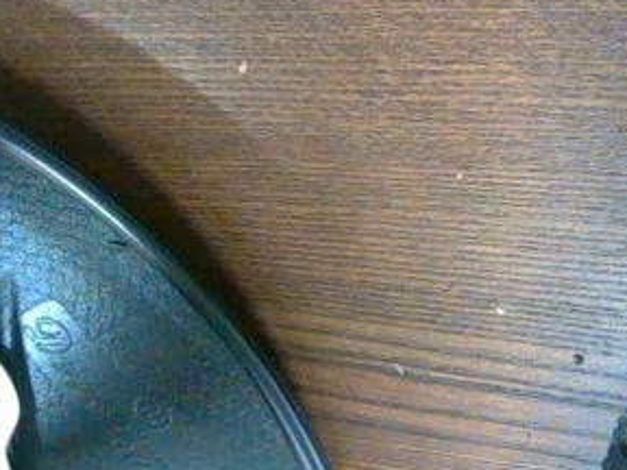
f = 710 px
| sensor-to-spot at pixel 79,373 distance (cm) | 24 |
| the spot at pixel 617,216 range from camera (cm) | 18 |
| the spot at pixel 582,205 distance from lens (cm) | 18 |
| the spot at pixel 227,390 depth (from camera) (cm) | 22 |
| camera depth of the spot at pixel 227,251 (cm) | 21 |
| camera range to the spot at pixel 593,7 (cm) | 16 |
